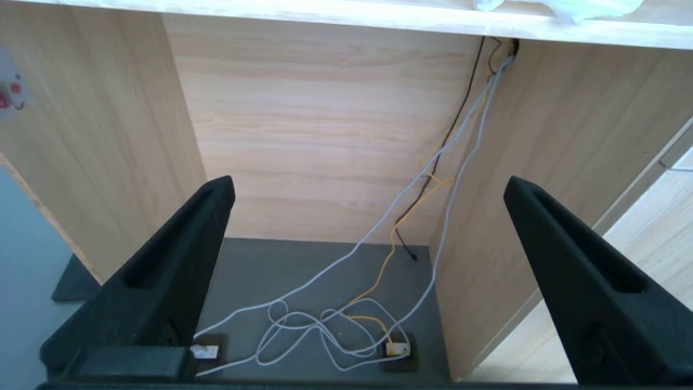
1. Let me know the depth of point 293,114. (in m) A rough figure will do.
I'd say 0.93 m.
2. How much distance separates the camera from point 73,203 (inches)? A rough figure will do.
Looks like 22 in.
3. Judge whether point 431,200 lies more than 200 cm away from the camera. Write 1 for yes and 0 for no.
0
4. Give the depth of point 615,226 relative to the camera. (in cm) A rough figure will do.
It's 50 cm away.
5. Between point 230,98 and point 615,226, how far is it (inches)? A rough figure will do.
32 in
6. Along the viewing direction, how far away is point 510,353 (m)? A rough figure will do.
I'd say 0.81 m.
